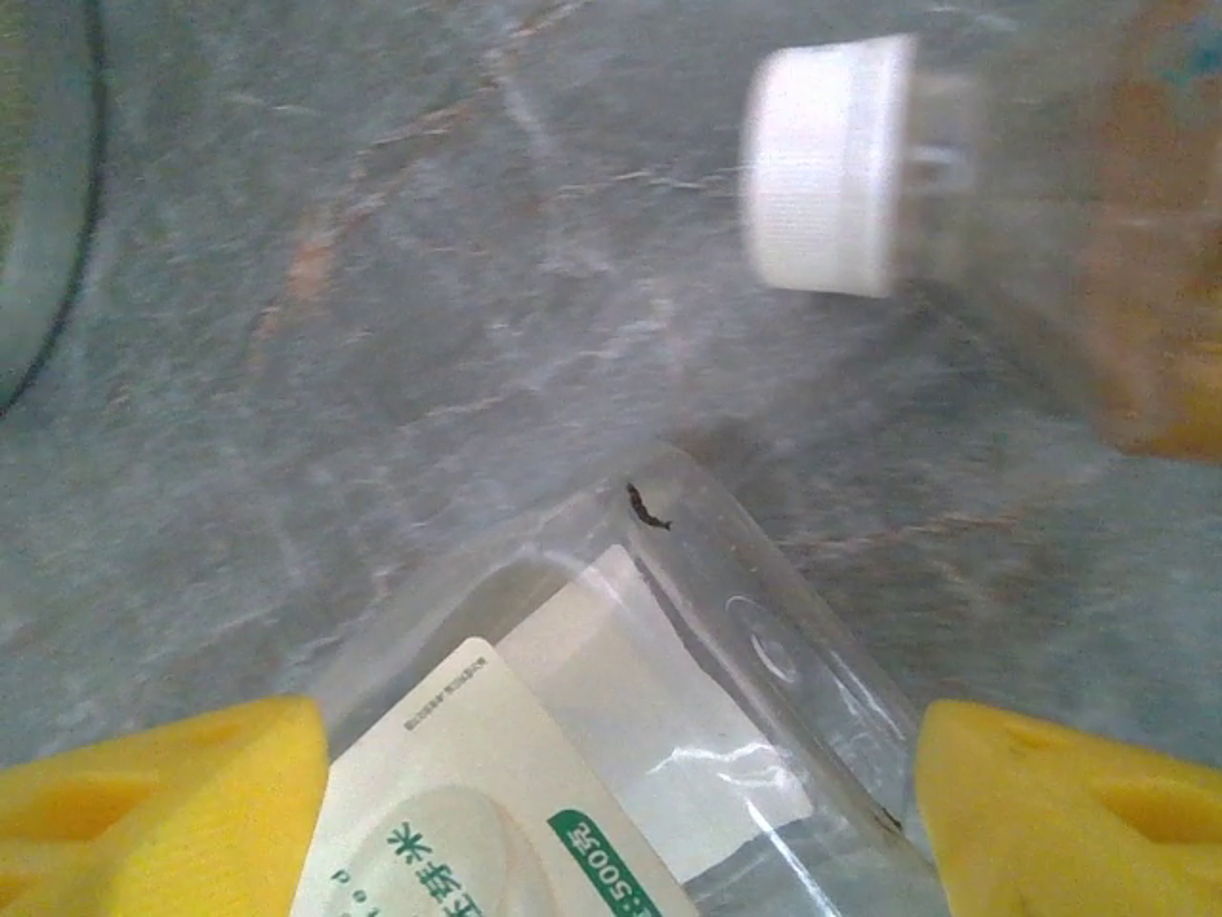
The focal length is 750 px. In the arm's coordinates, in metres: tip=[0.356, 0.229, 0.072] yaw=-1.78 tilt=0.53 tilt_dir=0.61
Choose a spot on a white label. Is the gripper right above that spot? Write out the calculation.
White label: at (464, 810)
Where the gripper would land: (731, 612)
Gap right in the image ≈ -0.023 m
Gap up in the image ≈ -0.015 m
Image right, in the arm's axes = (cos(yaw), sin(yaw)) = (cos(-1.78), sin(-1.78)) = (-0.208, -0.978)
Image up, in the arm's axes = (-sin(yaw), cos(yaw)) = (0.978, -0.208)
Move = gap right * image right + gap up * image up = -0.023 * (-0.208, -0.978) + (-0.015) * (0.978, -0.208) = (-0.010, 0.026) m
Goal = tip + move = (0.356, 0.229) + (-0.010, 0.026) = (0.346, 0.255) m
Length of the move = sqrt((-0.010)^2 + 0.026^2) = 0.028 m
Lined up (within 0.02 m)? 0.028 >= 0.02, so no
